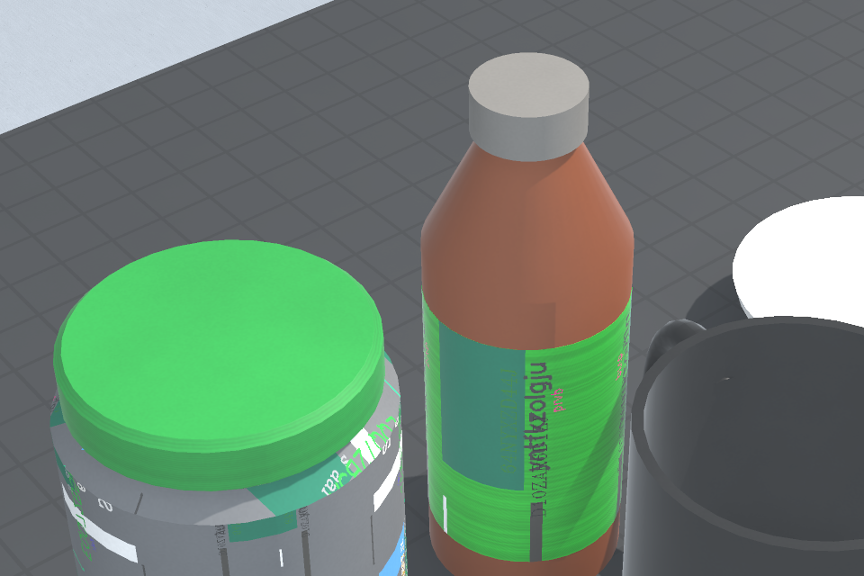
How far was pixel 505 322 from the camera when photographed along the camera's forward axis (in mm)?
510

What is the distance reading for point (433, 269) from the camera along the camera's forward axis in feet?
1.70

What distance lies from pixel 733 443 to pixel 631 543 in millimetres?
55

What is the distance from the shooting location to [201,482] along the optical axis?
1.387 ft

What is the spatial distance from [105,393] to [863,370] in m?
0.20

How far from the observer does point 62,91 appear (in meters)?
2.32

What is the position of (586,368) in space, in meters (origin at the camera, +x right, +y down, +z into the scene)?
(0.040, 0.021, 0.524)

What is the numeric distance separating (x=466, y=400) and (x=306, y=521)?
0.355 ft

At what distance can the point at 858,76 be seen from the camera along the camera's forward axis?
78.5 cm

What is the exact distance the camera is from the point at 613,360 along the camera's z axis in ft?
1.74

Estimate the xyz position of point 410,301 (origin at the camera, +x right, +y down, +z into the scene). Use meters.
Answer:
(-0.007, 0.004, 0.680)

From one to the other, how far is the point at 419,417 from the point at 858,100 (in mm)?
245

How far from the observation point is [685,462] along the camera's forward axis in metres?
0.53

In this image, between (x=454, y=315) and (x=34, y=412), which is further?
(x=34, y=412)

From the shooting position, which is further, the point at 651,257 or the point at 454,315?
the point at 651,257

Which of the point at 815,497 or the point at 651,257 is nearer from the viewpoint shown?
the point at 815,497

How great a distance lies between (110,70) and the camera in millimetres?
2351
